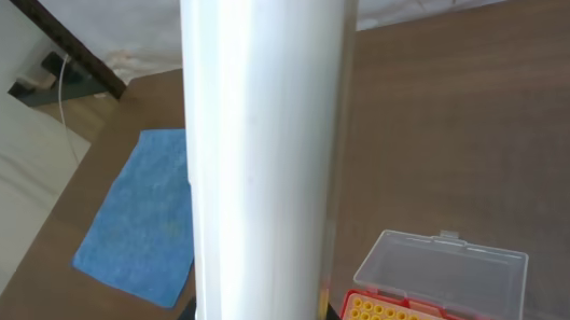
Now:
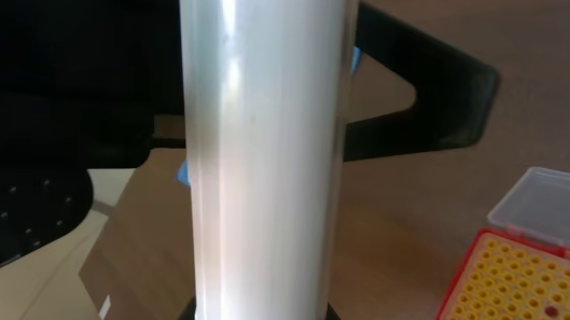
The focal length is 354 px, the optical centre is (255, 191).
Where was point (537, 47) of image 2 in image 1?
[374, 133]
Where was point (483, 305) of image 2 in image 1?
out of view
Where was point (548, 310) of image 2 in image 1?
out of view
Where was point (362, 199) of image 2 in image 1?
hidden
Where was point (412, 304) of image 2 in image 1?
out of view
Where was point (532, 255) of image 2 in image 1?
[388, 309]
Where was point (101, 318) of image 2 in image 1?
out of view
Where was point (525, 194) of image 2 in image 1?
[380, 254]
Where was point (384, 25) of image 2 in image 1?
moved
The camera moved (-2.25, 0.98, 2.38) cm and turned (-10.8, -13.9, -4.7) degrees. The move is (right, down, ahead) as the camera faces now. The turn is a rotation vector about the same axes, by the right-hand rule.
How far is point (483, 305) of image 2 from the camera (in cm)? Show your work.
Match in image 1: out of view, so can't triangulate
Depth by eye: about 24.6 cm
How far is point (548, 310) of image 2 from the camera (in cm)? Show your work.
Match in image 1: out of view, so can't triangulate
Depth by eye: about 22.4 cm
